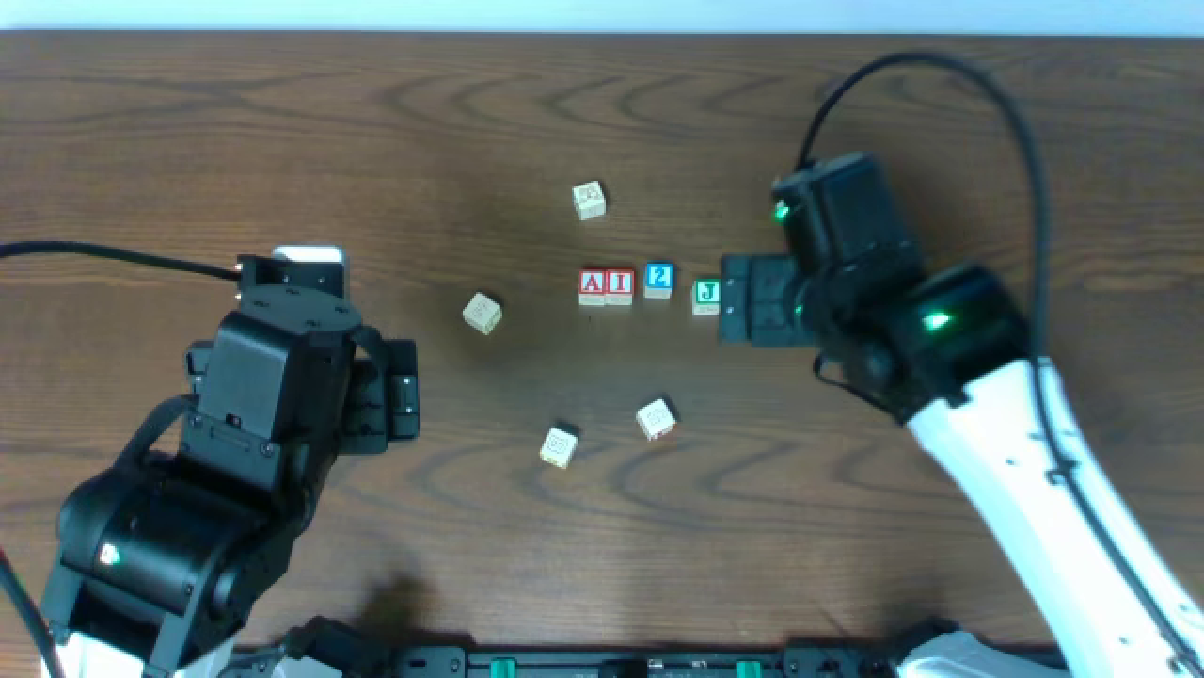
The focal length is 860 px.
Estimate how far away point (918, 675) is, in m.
0.644
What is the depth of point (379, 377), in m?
0.523
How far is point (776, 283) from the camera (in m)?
0.618
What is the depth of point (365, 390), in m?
0.525
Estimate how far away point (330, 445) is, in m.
0.473
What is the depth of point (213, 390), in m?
0.391
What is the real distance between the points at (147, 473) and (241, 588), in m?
0.065
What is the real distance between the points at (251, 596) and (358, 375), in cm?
16.7
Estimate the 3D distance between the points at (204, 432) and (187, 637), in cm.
9.3
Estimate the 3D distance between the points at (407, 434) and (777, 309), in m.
0.274
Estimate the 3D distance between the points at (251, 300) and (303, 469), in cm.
8.6
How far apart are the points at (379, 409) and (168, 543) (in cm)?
18.7
